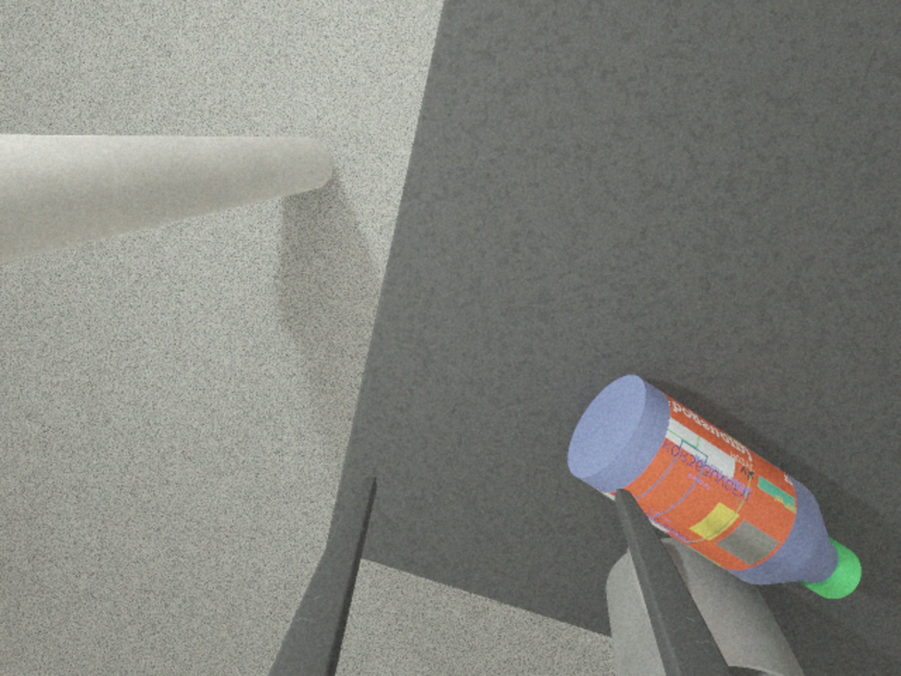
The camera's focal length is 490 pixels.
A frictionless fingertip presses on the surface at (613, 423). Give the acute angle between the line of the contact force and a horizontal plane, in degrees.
0
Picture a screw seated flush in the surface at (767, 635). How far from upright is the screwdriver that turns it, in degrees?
89
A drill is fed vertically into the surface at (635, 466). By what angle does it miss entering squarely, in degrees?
5
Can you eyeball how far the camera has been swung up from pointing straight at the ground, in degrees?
23
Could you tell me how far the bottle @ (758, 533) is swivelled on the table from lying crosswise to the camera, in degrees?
32
